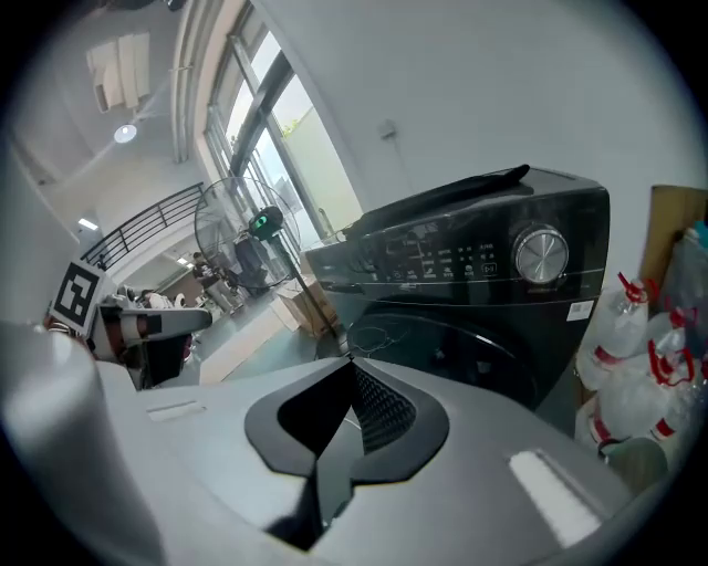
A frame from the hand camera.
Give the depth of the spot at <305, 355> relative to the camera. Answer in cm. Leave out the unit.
131.2

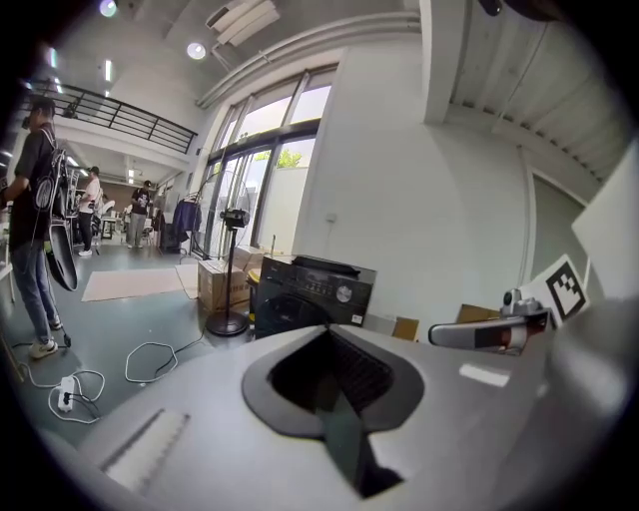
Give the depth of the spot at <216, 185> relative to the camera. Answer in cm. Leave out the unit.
270.4

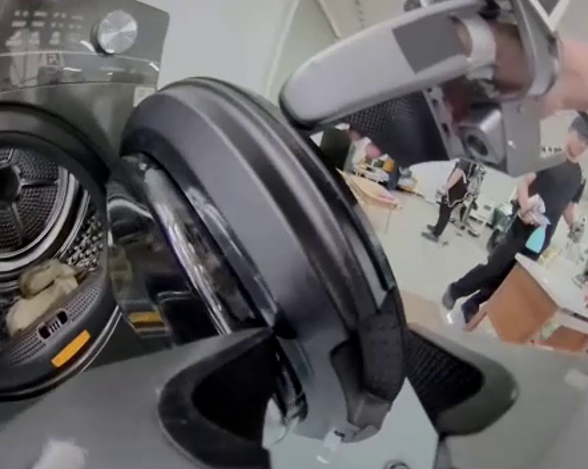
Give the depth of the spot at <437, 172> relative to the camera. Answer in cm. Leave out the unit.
408.0

